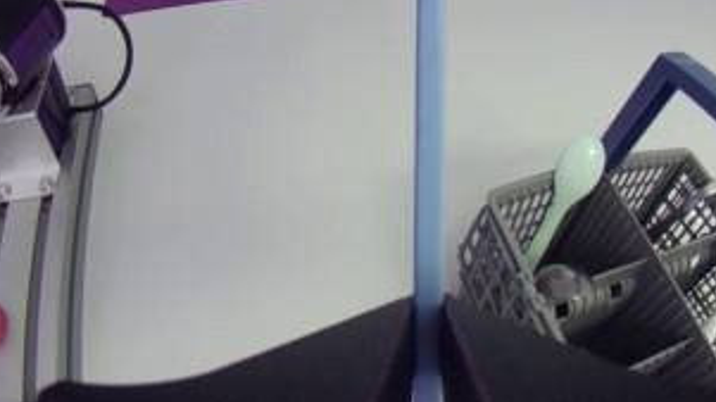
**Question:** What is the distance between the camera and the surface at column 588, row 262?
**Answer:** The surface at column 588, row 262 appears at a camera distance of 31.0 cm.

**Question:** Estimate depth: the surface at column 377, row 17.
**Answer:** The camera depth at the surface at column 377, row 17 is 55.7 cm.

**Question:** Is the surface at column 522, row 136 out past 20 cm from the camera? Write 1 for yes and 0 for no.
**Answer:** 1

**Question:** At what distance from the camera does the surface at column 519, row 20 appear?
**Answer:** Measured from the camera, the surface at column 519, row 20 is 57.2 cm away.

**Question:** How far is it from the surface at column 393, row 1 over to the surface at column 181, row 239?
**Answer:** The surface at column 393, row 1 and the surface at column 181, row 239 are 35.9 cm apart.

